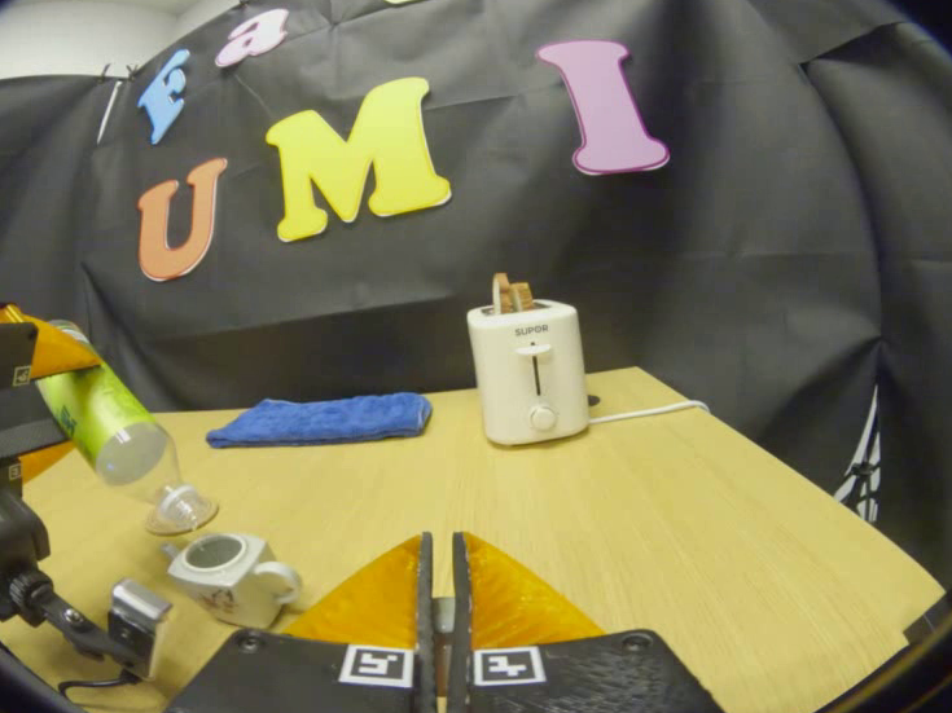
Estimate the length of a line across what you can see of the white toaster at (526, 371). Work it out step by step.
Actual size ≈ 12.2 cm
Endpoints: (476, 379), (583, 364)
Size in pixels = sqrt((583 - 476)^2 + (379 - 364)^2) = 108 px
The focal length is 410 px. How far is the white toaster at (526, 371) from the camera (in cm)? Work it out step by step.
Distance = focal length * actual size / size in pixels = 410 * 12.2 / 108 = 46.3 cm
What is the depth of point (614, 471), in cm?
35.7
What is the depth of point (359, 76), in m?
0.64
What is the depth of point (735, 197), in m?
0.50
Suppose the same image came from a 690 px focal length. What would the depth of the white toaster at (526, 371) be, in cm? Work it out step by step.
Distance = focal length * actual size / size in pixels = 690 * 12.2 / 108 = 77.9 cm
